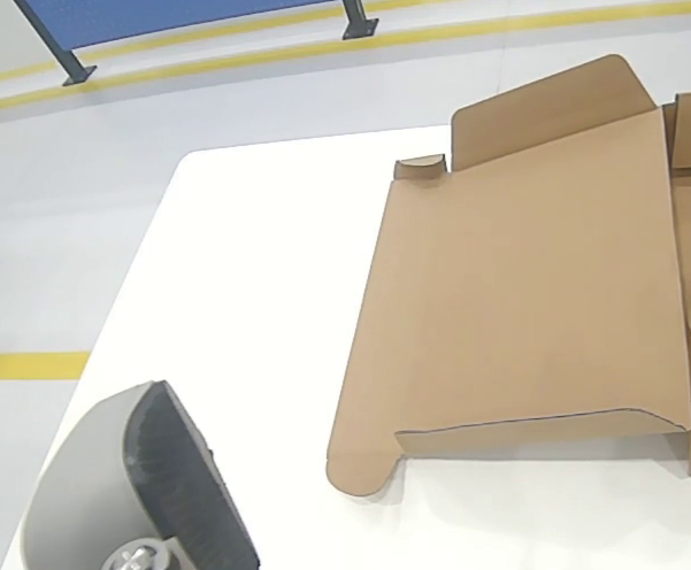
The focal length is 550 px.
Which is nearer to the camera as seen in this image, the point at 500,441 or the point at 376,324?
the point at 500,441

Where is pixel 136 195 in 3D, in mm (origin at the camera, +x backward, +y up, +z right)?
(-2282, 315, -754)

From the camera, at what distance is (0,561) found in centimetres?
144.7

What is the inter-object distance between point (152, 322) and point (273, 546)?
285mm

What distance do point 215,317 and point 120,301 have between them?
127 millimetres

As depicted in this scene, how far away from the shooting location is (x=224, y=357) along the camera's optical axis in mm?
537

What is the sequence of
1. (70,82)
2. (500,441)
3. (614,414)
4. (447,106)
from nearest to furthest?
(614,414) → (500,441) → (447,106) → (70,82)

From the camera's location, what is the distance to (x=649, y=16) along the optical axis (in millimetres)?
2024

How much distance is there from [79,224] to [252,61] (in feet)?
3.329

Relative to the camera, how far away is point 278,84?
2.499 meters

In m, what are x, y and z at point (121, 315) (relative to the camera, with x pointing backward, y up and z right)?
(-0.624, -0.034, -0.229)

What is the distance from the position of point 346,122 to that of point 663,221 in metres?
1.876

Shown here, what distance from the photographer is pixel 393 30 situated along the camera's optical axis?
249.1cm

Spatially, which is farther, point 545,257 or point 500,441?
point 545,257

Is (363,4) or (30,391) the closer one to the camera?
(30,391)

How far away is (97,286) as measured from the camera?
201.8 centimetres

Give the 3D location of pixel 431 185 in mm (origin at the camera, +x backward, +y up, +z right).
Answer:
(-575, 100, 87)

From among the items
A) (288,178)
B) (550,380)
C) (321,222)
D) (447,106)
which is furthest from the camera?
(447,106)

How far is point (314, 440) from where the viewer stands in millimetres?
448

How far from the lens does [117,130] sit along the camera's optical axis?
8.715ft

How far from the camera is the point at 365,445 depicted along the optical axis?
0.419 meters

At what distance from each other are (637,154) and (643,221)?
7.6cm

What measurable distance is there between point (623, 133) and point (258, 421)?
0.400 m
